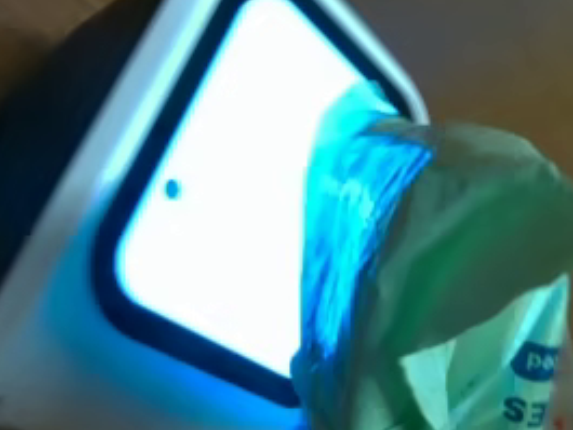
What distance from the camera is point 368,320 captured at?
0.236ft

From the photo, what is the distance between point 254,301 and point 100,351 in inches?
1.23

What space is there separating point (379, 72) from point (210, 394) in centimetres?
8.3

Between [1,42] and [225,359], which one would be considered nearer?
[225,359]

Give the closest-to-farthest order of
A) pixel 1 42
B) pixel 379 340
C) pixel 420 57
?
pixel 379 340 → pixel 1 42 → pixel 420 57

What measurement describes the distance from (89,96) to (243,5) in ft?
0.112

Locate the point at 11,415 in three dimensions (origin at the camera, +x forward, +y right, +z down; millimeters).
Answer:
(130, -48, 36)

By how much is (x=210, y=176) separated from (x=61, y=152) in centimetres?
2.7

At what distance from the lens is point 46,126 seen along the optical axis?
0.149 meters

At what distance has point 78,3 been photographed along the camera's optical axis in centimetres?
21.9

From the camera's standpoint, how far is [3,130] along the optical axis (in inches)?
6.98

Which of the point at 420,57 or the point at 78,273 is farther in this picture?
the point at 420,57

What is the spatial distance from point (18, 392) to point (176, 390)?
28 mm

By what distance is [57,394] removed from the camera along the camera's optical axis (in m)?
0.130

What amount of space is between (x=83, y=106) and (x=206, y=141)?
2.4 cm

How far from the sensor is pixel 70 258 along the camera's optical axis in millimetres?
123

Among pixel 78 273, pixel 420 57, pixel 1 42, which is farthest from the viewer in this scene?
pixel 420 57

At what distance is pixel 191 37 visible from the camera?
133 millimetres

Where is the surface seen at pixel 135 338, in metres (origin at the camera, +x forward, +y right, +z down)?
(0.131, -0.027, 0.022)

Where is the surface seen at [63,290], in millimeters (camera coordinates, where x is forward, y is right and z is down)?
(123, -37, 13)

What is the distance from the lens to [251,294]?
0.474 feet

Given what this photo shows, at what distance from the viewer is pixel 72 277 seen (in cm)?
12.3

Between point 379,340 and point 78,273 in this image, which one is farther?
point 78,273
